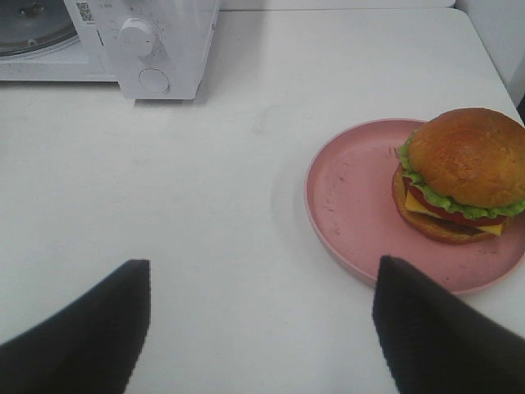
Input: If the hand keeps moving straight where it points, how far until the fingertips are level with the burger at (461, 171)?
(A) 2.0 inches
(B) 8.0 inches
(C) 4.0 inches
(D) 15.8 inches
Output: B
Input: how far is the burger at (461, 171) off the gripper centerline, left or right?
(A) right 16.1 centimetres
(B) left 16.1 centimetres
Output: A
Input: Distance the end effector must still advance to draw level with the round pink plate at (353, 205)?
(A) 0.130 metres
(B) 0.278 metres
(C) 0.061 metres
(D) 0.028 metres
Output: B
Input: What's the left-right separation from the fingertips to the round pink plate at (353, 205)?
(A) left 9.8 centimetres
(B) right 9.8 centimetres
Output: B
